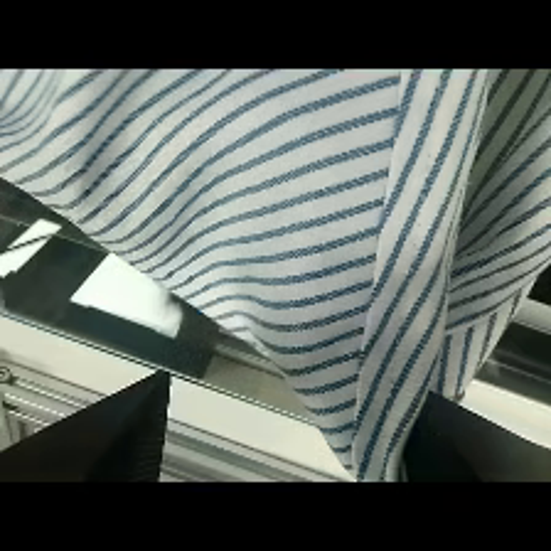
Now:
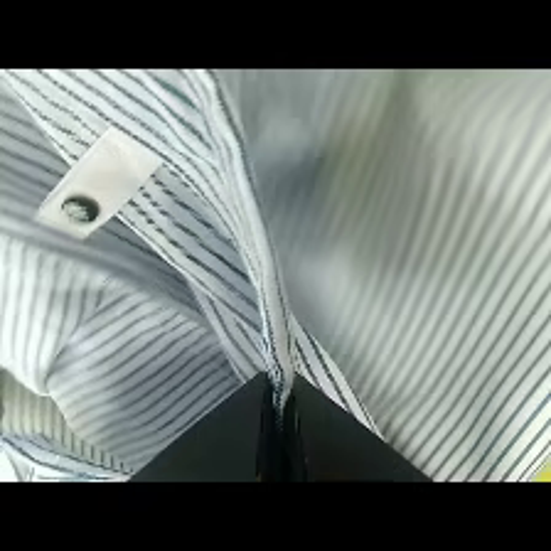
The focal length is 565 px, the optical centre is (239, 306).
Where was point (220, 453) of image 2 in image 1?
on the gripper
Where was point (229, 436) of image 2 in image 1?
on the gripper
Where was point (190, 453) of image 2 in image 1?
on the gripper
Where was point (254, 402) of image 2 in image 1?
on the gripper
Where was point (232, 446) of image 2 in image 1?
on the gripper
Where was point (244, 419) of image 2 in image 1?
on the gripper
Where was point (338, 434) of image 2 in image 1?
on the gripper
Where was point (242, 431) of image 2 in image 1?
on the gripper
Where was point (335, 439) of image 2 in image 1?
on the gripper
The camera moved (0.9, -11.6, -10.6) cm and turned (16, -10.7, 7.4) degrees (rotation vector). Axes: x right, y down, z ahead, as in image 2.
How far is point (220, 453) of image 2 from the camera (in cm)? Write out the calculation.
In image 1: it moves with the camera, so can't triangulate
Depth by eye ≈ 11.2 cm
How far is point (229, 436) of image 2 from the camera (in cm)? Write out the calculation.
In image 1: it moves with the camera, so can't triangulate
Depth by eye ≈ 11.9 cm
